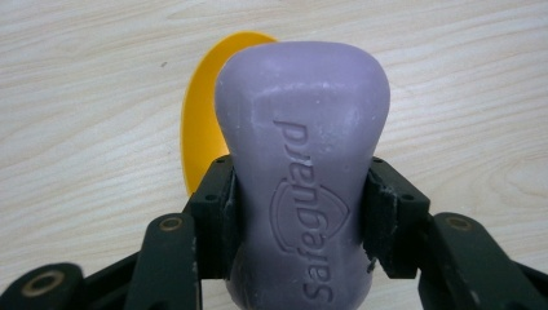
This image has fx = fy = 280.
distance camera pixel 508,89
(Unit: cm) 20.4 centimeters
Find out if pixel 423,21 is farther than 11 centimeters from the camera yes
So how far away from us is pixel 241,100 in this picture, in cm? 7.4 centimeters
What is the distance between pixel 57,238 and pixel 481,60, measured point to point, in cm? 32.5 centimeters
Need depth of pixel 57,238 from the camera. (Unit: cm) 18.5 centimeters
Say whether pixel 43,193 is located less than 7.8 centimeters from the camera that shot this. no
